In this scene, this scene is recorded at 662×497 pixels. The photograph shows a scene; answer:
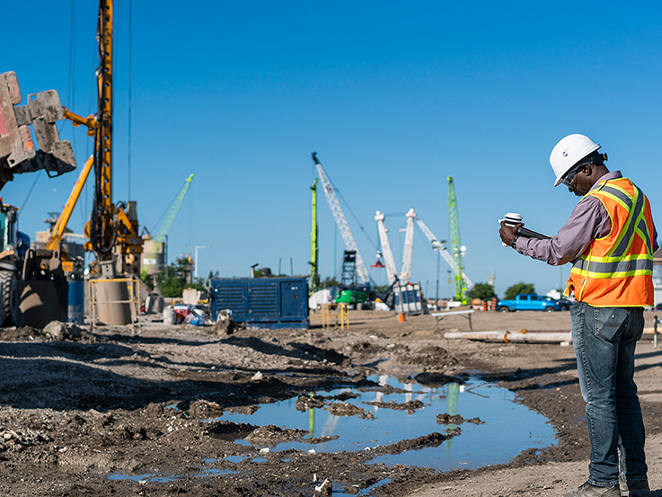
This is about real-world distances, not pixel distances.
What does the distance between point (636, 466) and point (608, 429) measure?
320 mm

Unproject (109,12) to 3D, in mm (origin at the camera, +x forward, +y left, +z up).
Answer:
(36289, 11248, 11970)

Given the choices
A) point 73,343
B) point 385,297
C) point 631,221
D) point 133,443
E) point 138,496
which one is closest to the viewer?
point 631,221

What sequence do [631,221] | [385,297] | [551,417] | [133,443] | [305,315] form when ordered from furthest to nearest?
[385,297] → [305,315] → [551,417] → [133,443] → [631,221]

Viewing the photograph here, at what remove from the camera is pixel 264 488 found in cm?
555

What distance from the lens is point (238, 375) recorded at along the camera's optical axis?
43.5 feet

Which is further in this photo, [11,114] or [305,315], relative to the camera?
[305,315]

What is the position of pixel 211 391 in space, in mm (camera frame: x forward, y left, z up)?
(11708, 1991, -2385)

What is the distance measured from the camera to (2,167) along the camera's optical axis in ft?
34.7

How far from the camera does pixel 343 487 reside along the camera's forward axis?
18.4 ft

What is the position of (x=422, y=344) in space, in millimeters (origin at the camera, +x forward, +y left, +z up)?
(21976, -2883, -3027)

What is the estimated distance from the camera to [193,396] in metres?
11.0

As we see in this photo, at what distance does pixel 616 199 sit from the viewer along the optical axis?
12.5 ft

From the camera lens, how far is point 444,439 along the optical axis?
312 inches

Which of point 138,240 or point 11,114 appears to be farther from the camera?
point 138,240

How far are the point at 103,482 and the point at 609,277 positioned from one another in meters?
4.22

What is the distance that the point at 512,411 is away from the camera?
1036 cm

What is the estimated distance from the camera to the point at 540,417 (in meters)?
9.70

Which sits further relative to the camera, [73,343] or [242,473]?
[73,343]

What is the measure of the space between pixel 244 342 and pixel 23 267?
247 inches

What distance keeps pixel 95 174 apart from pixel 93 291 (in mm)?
12507

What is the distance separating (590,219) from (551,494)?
1.79m

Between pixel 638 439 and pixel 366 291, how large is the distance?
65920 millimetres
